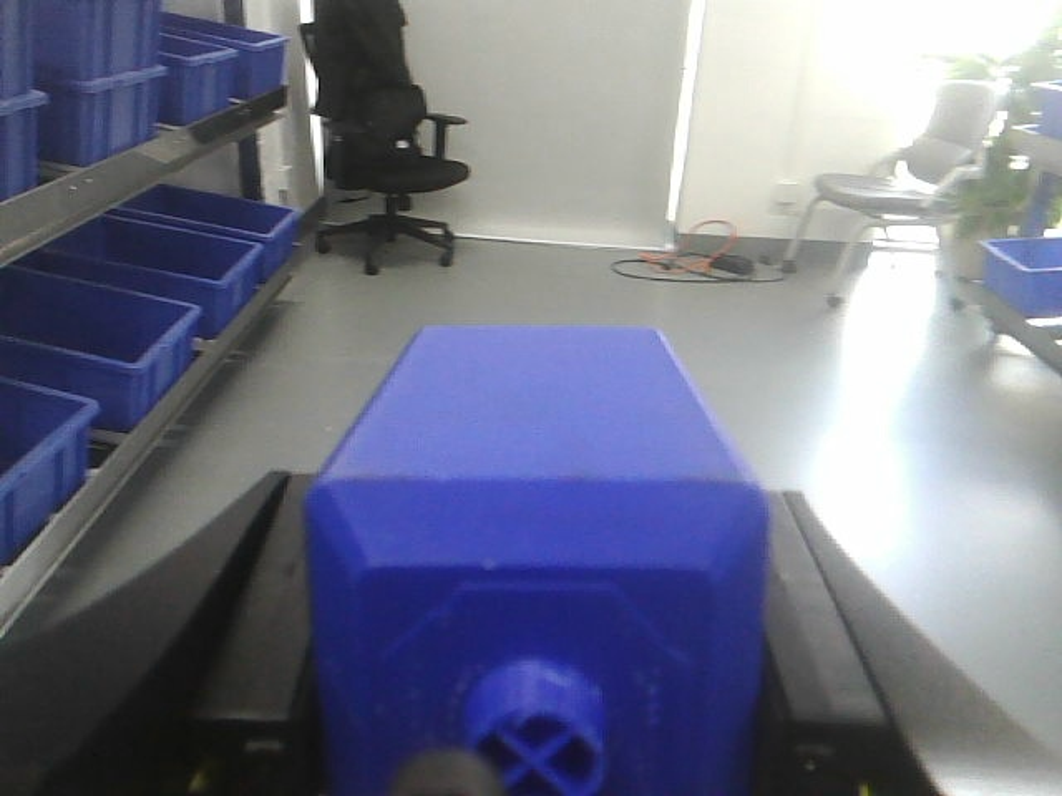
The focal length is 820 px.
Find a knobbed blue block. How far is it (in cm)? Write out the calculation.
Position in the image: (540, 581)
Edge pixels: (309, 561), (767, 561)
Apparent size = 767 − 309 = 458 px
Real size ≈ 4.3 cm
Distance = focal length × real size ÷ apparent size = 820 × 4.3 ÷ 458 = 7.7 cm
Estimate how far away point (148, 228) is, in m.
2.276
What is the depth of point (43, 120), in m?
1.427
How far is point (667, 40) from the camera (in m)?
3.360
